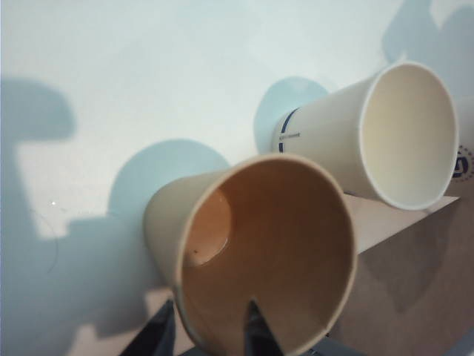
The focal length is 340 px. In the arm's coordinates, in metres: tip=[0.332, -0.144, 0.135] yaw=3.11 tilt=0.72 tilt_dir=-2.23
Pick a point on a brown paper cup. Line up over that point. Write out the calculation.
Brown paper cup: pixel (259, 230)
Where the gripper would land: (140, 254)
Offset right in the image: about 0.058 m
Offset up in the image: about 0.016 m
Image right, in the arm's axes = (cos(yaw), sin(yaw)) = (cos(3.11), sin(3.11)) = (-1.000, 0.032)
Image up, in the arm's axes = (-sin(yaw), cos(yaw)) = (-0.032, -1.000)
Move = offset right * image right + offset up * image up = 0.058 * (-1.000, 0.032) + 0.016 * (-0.032, -1.000) = (-0.059, -0.014) m
Goal = tip + move = (0.332, -0.144) + (-0.059, -0.014) = (0.273, -0.158) m
Length of the move = sqrt((-0.059)^2 + (-0.014)^2) = 0.061 m
Already lined up (within 0.02 m)? 0.061 >= 0.02, so no
